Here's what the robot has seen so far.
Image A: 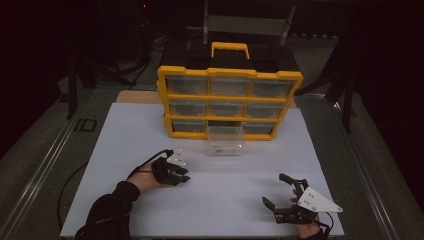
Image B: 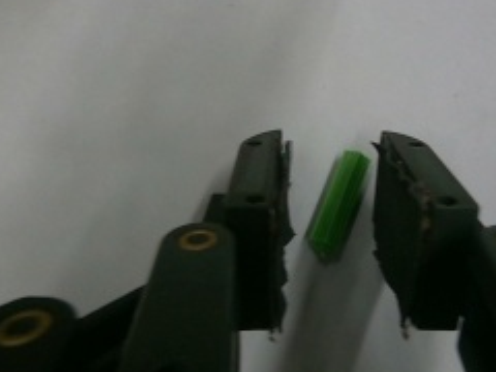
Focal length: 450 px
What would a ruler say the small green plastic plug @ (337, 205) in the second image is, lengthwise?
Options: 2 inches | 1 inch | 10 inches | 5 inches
1 inch
